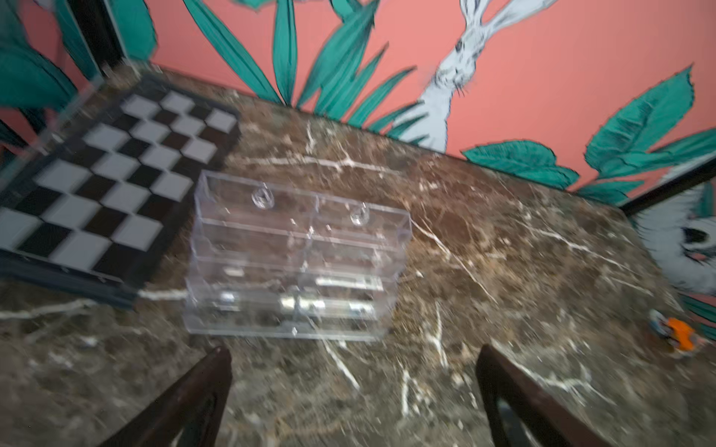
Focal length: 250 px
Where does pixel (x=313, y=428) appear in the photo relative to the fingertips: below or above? Pixel (x=313, y=428) appears below the fingertips in the photo.
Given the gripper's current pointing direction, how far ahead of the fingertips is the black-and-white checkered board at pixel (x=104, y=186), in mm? Depth-wise, along the approach, the black-and-white checkered board at pixel (x=104, y=186) lies in front of the fingers by 165 millimetres.
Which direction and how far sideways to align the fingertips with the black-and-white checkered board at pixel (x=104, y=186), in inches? The side offset from the fingertips to the black-and-white checkered board at pixel (x=104, y=186) works out to 9.3 inches to the left.
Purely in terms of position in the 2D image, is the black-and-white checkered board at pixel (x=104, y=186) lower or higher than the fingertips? The black-and-white checkered board at pixel (x=104, y=186) is higher in the 2D image.
